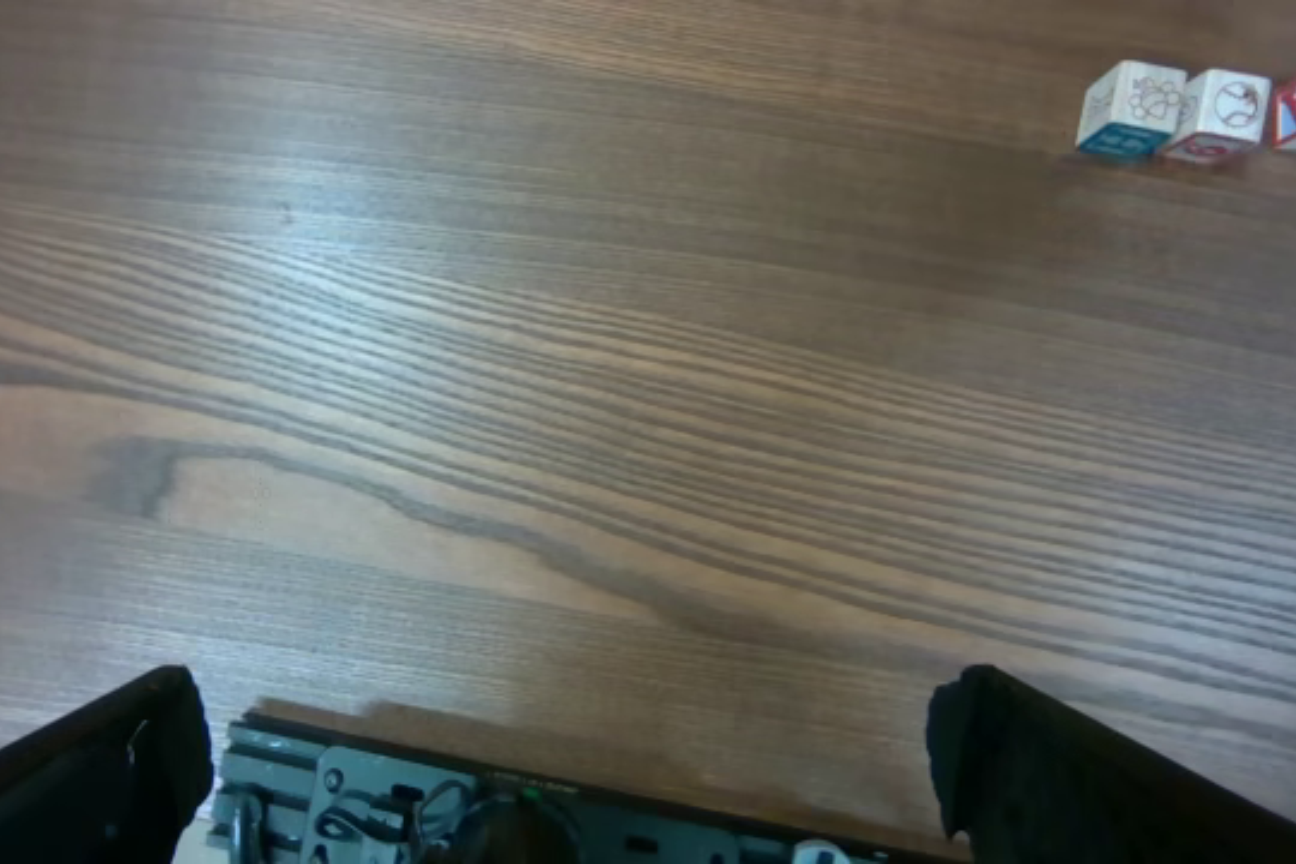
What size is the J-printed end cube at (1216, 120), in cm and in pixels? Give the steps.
Actual size ≈ 4.2 cm
Endpoints: (1210, 163), (1225, 70)
Size in pixels = √((1225 − 1210)² + (163 − 70)²) = 94 px
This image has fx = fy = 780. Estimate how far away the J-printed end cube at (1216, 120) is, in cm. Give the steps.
Distance from the camera = focal length × actual size ÷ size in pixels = 780 × 4.2 ÷ 94 = 34.9 cm
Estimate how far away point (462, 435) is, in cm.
39.2
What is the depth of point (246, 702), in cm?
39.1
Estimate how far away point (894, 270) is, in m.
0.387
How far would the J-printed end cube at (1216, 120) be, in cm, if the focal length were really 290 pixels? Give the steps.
Distance from the camera = focal length × actual size ÷ size in pixels = 290 × 4.2 ÷ 94 = 13.0 cm
